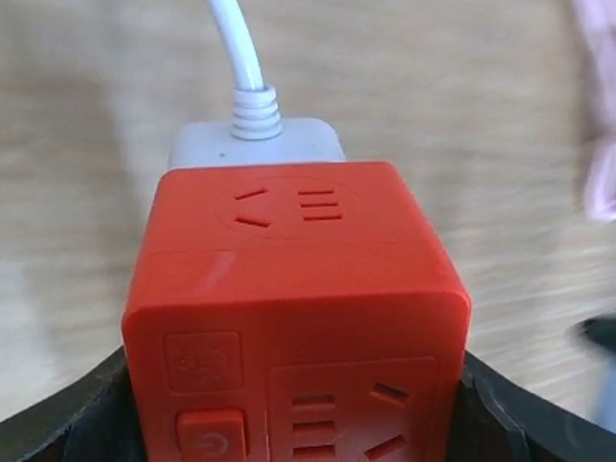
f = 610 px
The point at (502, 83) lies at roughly 0.379 m from the camera.
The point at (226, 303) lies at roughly 0.097 m from the camera.
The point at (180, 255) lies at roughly 0.109 m from the camera.
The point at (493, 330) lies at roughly 0.440 m from the camera.
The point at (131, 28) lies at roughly 0.239 m from the camera.
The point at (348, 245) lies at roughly 0.111 m from the camera.
